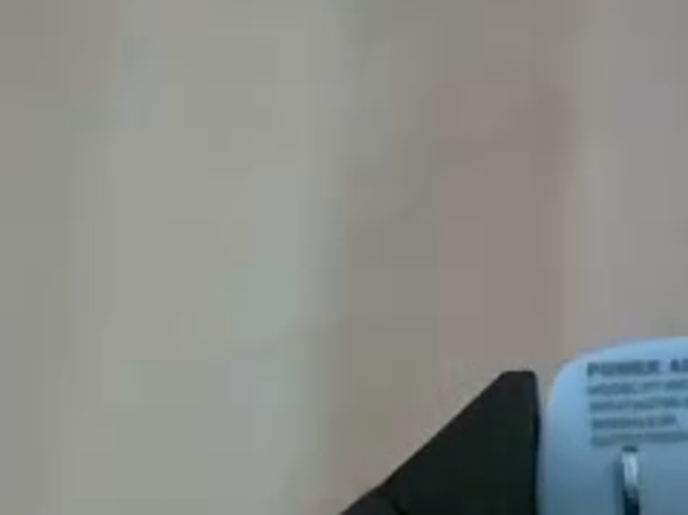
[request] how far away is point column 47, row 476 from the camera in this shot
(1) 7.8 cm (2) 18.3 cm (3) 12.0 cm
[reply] (2) 18.3 cm
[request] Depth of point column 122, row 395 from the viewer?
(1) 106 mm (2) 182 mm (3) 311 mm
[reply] (2) 182 mm
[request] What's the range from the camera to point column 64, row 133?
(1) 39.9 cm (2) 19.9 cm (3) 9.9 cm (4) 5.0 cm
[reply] (2) 19.9 cm
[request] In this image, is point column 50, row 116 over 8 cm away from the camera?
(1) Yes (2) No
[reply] (1) Yes
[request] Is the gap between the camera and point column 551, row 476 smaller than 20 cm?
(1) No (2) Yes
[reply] (2) Yes
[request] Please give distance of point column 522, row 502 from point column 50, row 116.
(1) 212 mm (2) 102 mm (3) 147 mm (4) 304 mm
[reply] (3) 147 mm
